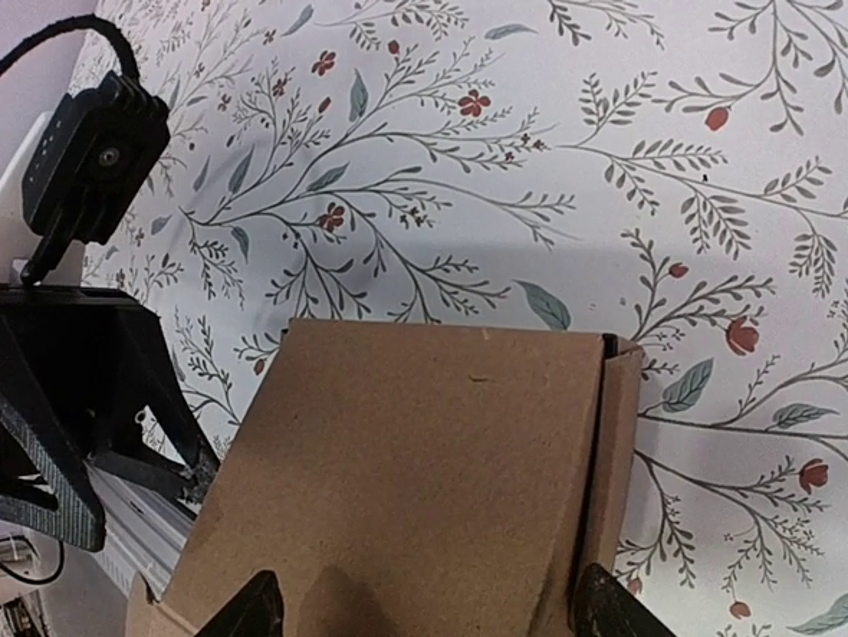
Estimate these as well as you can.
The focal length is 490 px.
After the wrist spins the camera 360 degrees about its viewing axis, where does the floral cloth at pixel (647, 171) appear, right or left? right
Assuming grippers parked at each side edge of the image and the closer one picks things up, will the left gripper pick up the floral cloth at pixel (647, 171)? no
